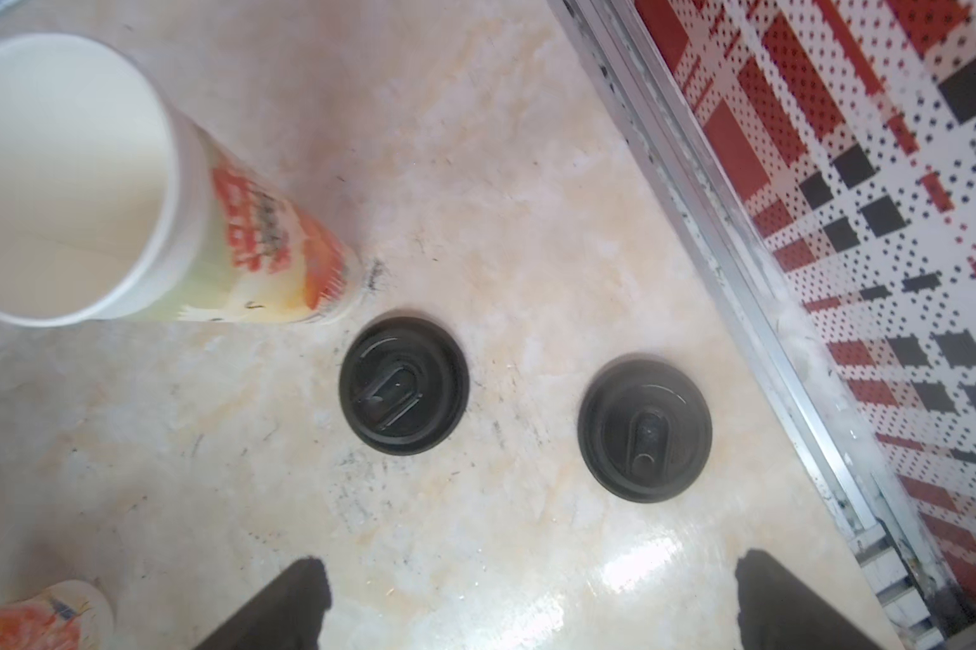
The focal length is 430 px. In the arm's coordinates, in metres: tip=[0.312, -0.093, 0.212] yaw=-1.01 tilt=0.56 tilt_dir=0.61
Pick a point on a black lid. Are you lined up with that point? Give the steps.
Black lid: pixel (405, 368)
Where the gripper would land: (537, 458)
Offset right in the image: about -0.089 m
Offset up in the image: about 0.058 m
Image right, in the arm's axes = (cos(yaw), sin(yaw)) = (cos(-1.01), sin(-1.01)) = (0.532, -0.847)
Image up, in the arm's axes = (-sin(yaw), cos(yaw)) = (0.847, 0.532)
Move = offset right * image right + offset up * image up = -0.089 * (0.532, -0.847) + 0.058 * (0.847, 0.532) = (0.002, 0.106) m
Goal = tip + move = (0.312, -0.093) + (0.002, 0.106) = (0.314, 0.013) m
Distance to move = sqrt(0.002^2 + 0.106^2) = 0.106 m
Lined up (within 0.02 m)? 0.106 >= 0.02, so no
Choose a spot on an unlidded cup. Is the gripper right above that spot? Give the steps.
Unlidded cup: pixel (51, 165)
Where the gripper would land: (537, 458)
Offset right in the image: about -0.180 m
Offset up in the image: about 0.120 m
Image right, in the arm's axes = (cos(yaw), sin(yaw)) = (cos(-1.01), sin(-1.01)) = (0.532, -0.847)
Image up, in the arm's axes = (-sin(yaw), cos(yaw)) = (0.847, 0.532)
Move = offset right * image right + offset up * image up = -0.180 * (0.532, -0.847) + 0.120 * (0.847, 0.532) = (0.006, 0.216) m
Goal = tip + move = (0.312, -0.093) + (0.006, 0.216) = (0.318, 0.123) m
Distance to move = sqrt(0.006^2 + 0.216^2) = 0.216 m
Lined up (within 0.02 m)? 0.216 >= 0.02, so no
